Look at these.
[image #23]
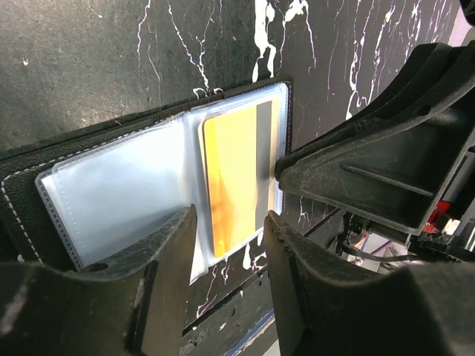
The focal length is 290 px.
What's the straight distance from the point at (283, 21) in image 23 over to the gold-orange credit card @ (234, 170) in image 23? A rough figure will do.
About 9cm.

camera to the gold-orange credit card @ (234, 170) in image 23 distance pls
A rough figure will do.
About 16cm.

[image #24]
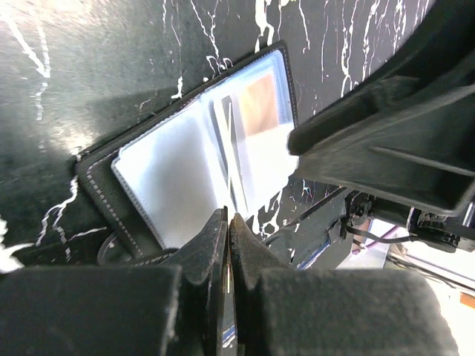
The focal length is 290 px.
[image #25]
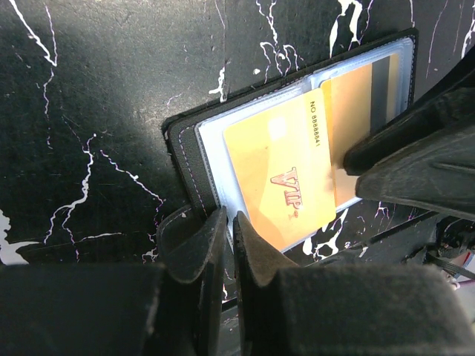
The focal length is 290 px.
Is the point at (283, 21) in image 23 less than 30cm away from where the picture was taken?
Yes.

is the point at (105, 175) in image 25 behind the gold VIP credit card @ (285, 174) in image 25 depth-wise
No.

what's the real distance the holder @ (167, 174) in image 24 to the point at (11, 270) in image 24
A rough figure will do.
About 8cm.

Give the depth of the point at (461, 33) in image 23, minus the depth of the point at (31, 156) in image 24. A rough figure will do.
44cm.

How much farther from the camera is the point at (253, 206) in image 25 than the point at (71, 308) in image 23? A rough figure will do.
11cm.

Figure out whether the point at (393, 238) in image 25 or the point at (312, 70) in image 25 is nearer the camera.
The point at (312, 70) in image 25.

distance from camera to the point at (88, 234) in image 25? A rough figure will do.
About 12cm.

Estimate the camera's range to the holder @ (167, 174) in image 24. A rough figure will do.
About 15cm.

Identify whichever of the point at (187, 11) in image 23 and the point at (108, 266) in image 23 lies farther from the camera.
The point at (187, 11) in image 23.

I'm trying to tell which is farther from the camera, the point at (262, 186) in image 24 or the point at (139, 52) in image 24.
The point at (262, 186) in image 24.

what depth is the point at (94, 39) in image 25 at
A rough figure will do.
About 10cm.

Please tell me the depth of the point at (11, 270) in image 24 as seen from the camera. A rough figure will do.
About 12cm.

